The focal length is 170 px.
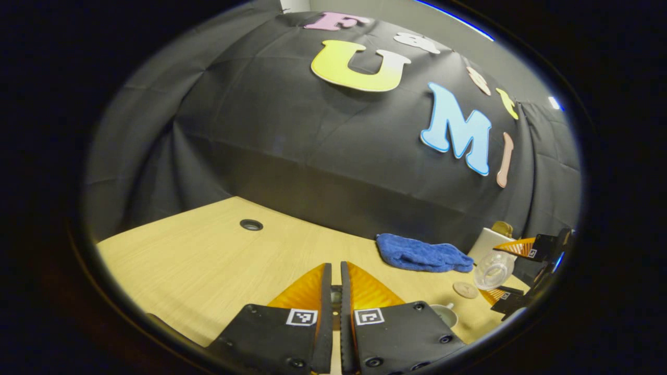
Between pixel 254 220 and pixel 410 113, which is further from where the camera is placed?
pixel 410 113

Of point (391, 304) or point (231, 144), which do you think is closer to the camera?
point (391, 304)

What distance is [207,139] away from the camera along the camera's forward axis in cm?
43.9

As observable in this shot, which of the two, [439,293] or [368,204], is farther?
[368,204]

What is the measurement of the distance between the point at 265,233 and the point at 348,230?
0.868ft

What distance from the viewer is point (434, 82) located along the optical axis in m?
0.41

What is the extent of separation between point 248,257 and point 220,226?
119 mm

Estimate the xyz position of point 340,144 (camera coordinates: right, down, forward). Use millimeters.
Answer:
(17, -158, 453)

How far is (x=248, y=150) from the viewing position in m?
0.45

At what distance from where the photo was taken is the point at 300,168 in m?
0.47

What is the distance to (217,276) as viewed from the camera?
0.502 ft

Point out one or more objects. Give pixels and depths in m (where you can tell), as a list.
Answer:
- blue cloth (421,254): 0.392 m
- coaster (465,289)

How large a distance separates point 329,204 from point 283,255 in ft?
0.80

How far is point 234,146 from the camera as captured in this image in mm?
448

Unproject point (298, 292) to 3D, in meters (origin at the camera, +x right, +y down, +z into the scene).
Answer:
(-0.022, 0.069, 0.084)

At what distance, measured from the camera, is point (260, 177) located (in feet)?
1.58

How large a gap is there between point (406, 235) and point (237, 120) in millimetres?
711

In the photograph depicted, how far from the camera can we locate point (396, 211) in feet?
1.60
